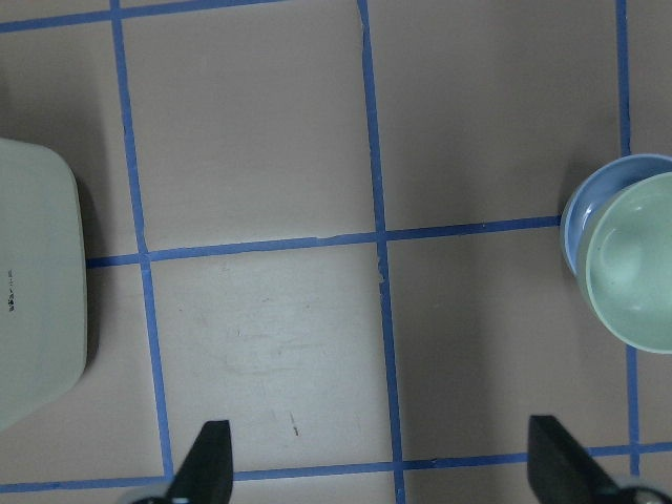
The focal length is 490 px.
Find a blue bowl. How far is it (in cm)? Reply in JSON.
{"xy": [626, 170], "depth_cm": 43.0}
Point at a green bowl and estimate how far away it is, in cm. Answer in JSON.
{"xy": [624, 259], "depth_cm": 46.4}
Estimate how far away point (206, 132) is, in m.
0.481
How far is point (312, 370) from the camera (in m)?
0.497
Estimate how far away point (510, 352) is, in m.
0.488
